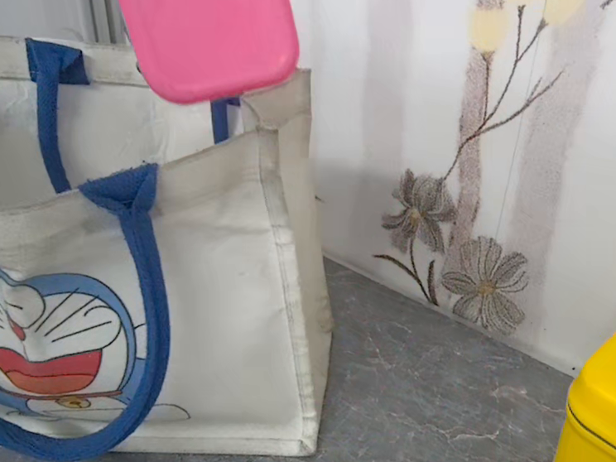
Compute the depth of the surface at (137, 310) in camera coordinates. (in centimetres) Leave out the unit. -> 34.1
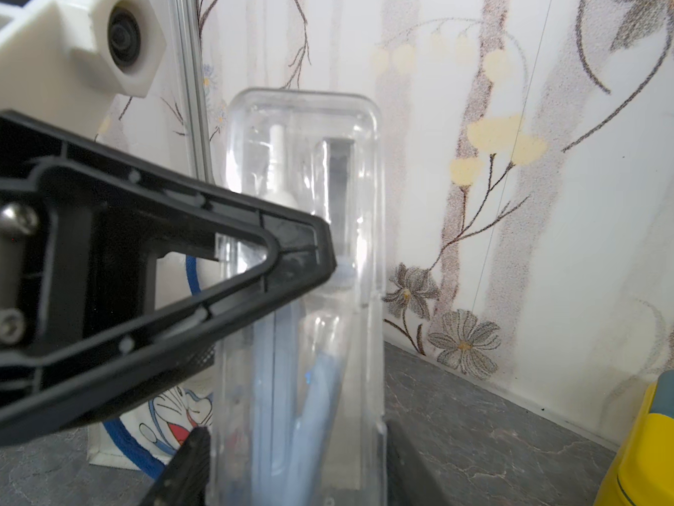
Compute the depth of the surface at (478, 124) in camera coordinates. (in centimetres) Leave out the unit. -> 45.9
